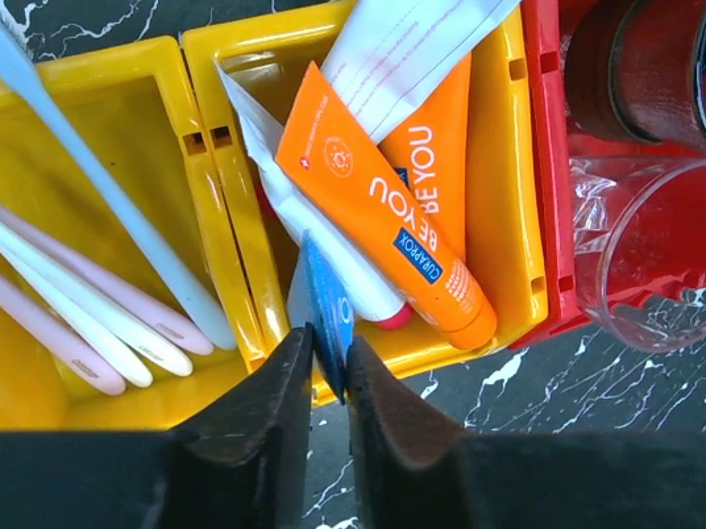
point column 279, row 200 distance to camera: 16.3 centimetres
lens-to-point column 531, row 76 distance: 19.4 centimetres
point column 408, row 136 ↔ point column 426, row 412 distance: 14.9 centimetres
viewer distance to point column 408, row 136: 21.2 centimetres
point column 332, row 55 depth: 17.4 centimetres
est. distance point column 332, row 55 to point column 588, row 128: 13.1 centimetres
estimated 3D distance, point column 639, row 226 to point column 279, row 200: 20.9 centimetres
